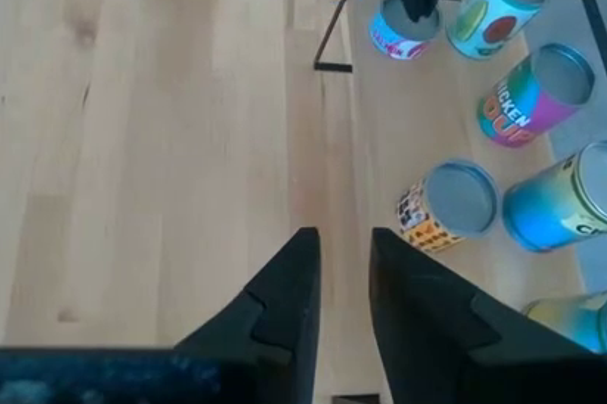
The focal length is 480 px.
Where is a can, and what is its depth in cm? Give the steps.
Pixel: (591, 196)
Edges: (568, 158), (590, 236)
Apparent span = √((590 - 568)² + (236 - 158)²) = 81 px
Actual span ≈ 6.1 cm
Distance = focal length · actual span / apparent span = 480 · 6.1 / 81 = 36.1 cm
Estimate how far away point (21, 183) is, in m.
0.510
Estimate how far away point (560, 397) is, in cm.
4.0
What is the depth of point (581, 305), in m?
0.338
